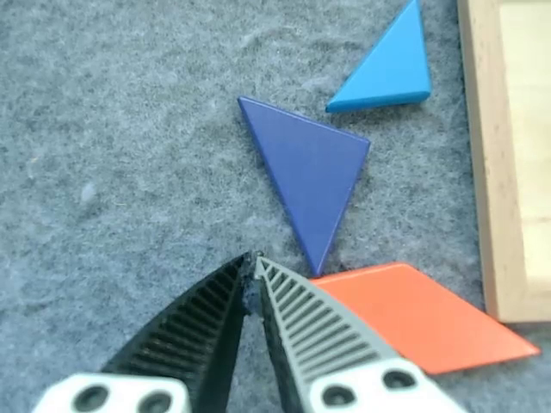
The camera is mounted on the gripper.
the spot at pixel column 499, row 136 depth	12.3 cm
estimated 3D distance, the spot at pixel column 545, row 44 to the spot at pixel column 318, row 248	10.2 cm
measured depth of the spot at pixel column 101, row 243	14.0 cm
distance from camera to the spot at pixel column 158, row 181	14.0 cm
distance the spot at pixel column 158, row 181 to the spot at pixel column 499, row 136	11.5 cm
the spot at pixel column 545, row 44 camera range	12.9 cm
